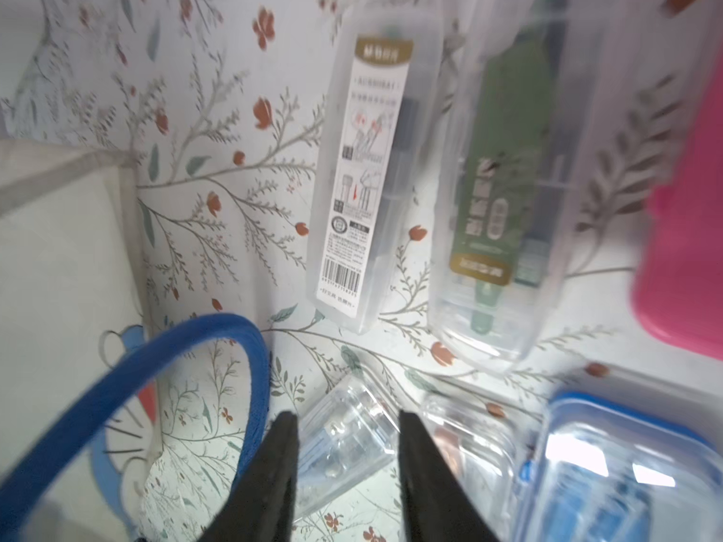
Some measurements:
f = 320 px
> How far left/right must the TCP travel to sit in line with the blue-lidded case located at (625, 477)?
Right by 95 mm
